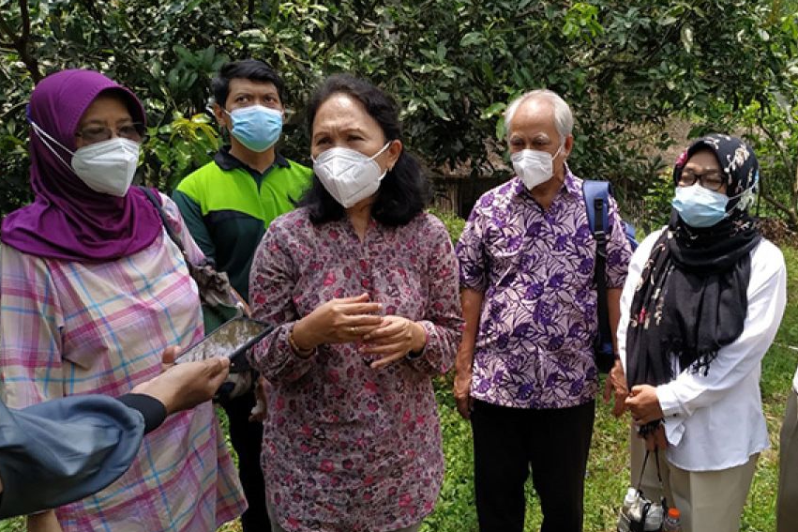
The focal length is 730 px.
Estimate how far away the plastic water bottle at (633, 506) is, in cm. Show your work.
Endpoints: (632, 488), (632, 519)
Real size ≈ 10.5 cm
Size in the image = 519 - 488 = 31 px
Distance = focal length * real size / size in the image = 730 * 10.5 / 31 = 247.3 cm
